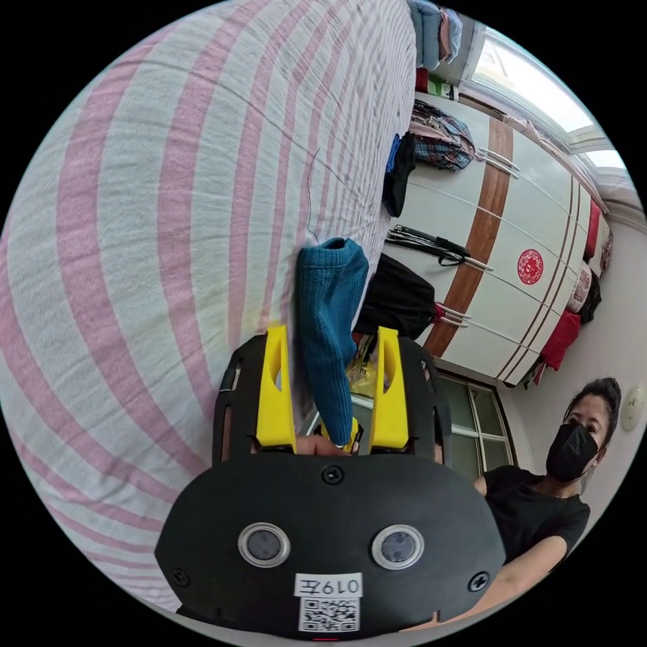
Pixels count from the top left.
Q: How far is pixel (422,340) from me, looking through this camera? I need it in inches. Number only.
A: 57.5
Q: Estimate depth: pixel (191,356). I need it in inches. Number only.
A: 2.7
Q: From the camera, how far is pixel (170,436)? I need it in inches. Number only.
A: 2.4
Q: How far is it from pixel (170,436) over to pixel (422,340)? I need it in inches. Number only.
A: 64.9
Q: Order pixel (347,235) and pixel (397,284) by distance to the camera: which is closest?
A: pixel (347,235)
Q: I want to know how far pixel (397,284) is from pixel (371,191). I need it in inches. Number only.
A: 39.9
